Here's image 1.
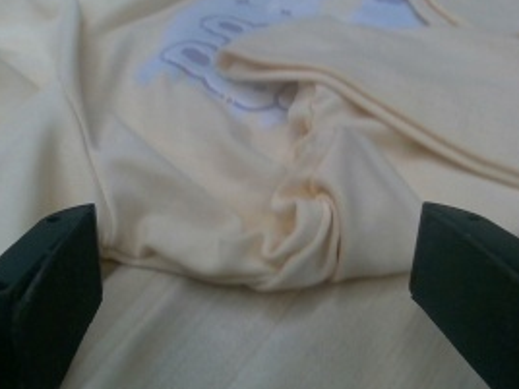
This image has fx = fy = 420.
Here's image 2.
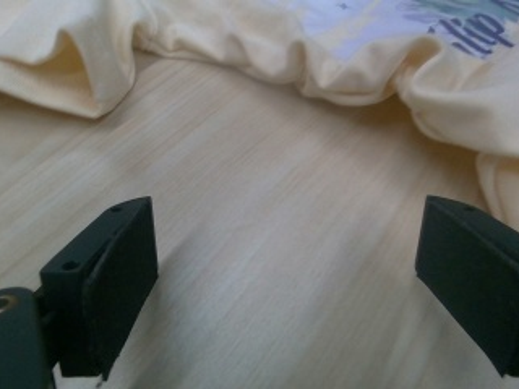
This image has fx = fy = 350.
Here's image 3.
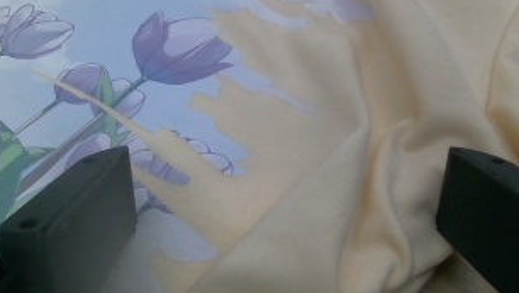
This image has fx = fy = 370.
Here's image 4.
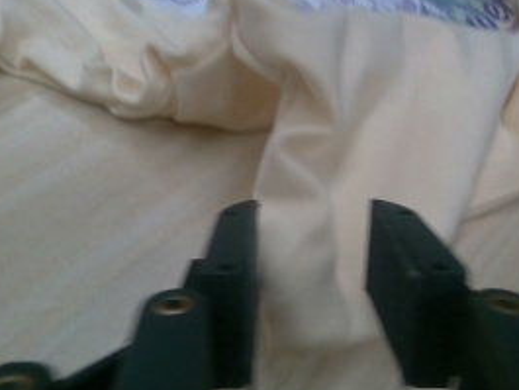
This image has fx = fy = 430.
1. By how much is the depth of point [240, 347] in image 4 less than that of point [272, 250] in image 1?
4.2 centimeters
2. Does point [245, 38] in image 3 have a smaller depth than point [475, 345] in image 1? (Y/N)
N
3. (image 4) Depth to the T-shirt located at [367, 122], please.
14.1 centimeters
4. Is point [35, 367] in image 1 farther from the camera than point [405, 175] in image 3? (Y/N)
N
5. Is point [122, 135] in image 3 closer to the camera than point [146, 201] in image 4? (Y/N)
Y
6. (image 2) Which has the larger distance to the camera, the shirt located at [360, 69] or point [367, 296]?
the shirt located at [360, 69]
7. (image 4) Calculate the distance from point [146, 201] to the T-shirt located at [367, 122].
7.8 centimeters
